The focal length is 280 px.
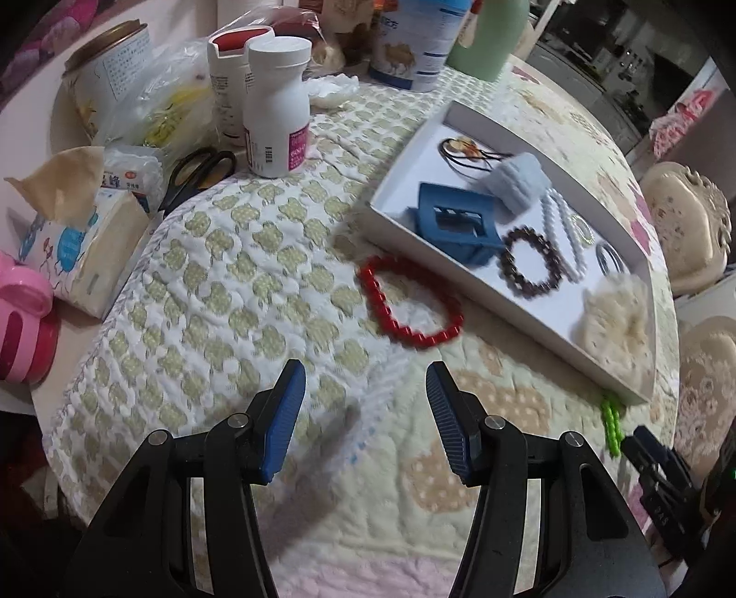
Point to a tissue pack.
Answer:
[88, 249]

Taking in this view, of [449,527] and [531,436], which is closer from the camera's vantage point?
[531,436]

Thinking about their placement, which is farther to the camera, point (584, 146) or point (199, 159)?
point (584, 146)

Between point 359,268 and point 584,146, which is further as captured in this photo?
point 584,146

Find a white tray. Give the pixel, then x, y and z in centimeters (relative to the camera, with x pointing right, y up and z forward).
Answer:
[400,168], at (2.9, 10.4, 20.3)

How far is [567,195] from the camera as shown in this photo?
0.862ft

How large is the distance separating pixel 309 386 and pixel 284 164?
0.524 ft

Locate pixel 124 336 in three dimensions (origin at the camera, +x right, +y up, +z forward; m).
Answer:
(-0.165, -0.023, 0.143)

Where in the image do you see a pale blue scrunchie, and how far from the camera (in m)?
(518,182), 0.202 m

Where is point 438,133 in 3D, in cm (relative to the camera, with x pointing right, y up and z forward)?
(8.0, 18.2, 26.1)

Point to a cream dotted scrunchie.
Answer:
[617,318]

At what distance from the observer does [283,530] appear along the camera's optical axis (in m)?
0.12

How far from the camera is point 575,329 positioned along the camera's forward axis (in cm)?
20.6

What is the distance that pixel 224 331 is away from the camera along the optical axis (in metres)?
0.16

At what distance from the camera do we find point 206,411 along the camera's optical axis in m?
0.14

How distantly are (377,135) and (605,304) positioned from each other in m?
0.27

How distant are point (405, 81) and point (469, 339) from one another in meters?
0.32

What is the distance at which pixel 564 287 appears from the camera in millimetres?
218

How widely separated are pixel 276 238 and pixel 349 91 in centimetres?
18.3

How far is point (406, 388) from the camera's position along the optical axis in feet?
0.55

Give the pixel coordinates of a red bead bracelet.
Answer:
(410, 304)

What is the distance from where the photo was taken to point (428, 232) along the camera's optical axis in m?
0.18

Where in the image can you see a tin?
(106,69)
